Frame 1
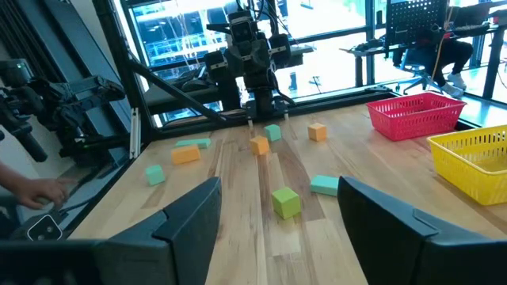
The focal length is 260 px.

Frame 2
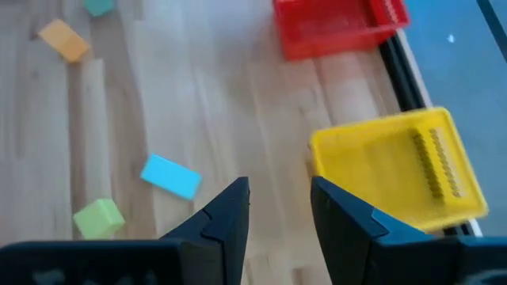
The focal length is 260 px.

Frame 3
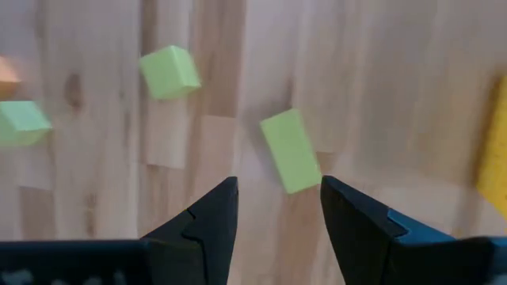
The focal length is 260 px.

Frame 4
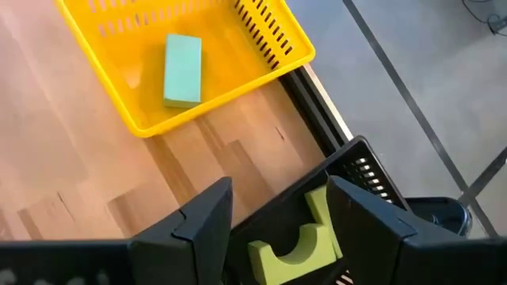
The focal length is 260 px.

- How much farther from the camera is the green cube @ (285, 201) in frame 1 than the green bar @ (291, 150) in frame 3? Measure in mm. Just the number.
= 160
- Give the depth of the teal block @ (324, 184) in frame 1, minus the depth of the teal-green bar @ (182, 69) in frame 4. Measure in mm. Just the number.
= 188
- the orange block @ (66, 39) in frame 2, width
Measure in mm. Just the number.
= 31
